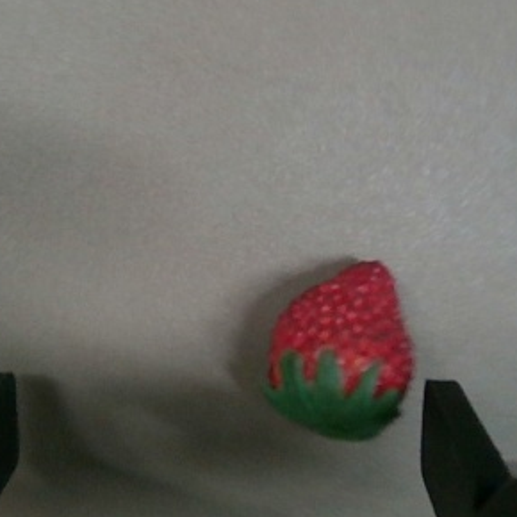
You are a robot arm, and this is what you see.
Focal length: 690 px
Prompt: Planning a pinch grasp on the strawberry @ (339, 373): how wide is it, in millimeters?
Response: Best guess: 28 millimeters.

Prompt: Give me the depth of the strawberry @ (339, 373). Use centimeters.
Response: Depth: 13.2 centimeters.

